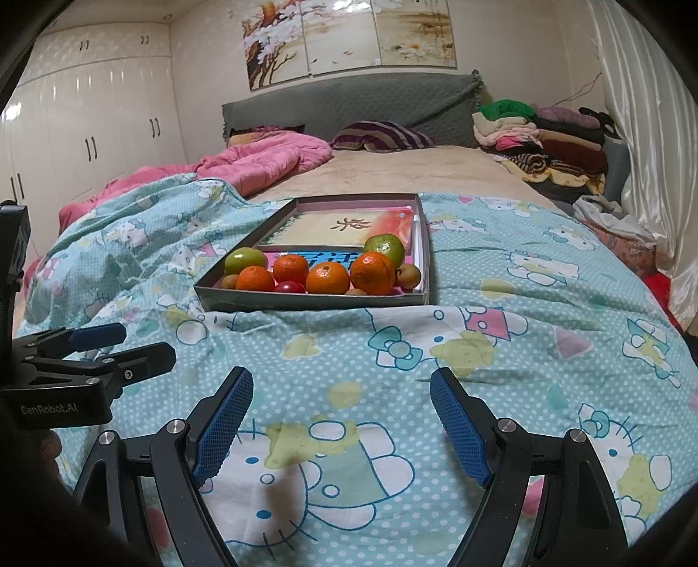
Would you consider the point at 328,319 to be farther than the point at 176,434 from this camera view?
Yes

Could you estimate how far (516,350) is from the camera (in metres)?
0.16

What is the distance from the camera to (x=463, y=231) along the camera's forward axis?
1.123 ft

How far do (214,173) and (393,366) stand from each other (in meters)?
0.72

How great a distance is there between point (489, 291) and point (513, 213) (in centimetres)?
28.0

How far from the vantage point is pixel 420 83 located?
1445 mm

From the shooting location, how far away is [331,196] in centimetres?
45.9

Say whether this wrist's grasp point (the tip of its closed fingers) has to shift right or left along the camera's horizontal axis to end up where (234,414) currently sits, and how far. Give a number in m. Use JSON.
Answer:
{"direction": "left", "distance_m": 0.044}

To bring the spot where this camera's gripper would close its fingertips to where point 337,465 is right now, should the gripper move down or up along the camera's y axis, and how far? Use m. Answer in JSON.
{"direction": "down", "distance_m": 0.053}

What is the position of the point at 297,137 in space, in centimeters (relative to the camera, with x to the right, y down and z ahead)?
(-26.8, -91.5, 131.7)

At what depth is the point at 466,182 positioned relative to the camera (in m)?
0.62

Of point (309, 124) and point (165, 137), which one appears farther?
point (165, 137)

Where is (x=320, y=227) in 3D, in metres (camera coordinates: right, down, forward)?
(-0.034, -0.103, 0.381)

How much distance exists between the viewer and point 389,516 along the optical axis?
97 millimetres

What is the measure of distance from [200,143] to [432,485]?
3.13 meters

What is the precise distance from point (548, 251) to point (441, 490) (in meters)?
0.33

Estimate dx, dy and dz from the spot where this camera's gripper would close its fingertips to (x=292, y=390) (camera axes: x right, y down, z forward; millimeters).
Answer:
(-35, 24, 39)

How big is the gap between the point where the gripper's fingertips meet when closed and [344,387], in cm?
4.5

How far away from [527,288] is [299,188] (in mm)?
623

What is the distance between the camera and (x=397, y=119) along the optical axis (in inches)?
64.17

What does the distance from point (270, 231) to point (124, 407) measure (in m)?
0.31

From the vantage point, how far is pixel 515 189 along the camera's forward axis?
0.57 m

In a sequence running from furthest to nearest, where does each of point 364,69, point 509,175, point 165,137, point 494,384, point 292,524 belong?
point 165,137, point 364,69, point 509,175, point 494,384, point 292,524

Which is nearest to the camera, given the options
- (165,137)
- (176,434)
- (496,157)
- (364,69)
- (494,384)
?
(176,434)

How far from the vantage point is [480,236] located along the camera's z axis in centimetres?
32.0

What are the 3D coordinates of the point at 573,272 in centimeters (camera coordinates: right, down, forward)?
(27.1, -3.1, 23.1)

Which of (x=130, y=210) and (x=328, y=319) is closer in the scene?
(x=328, y=319)
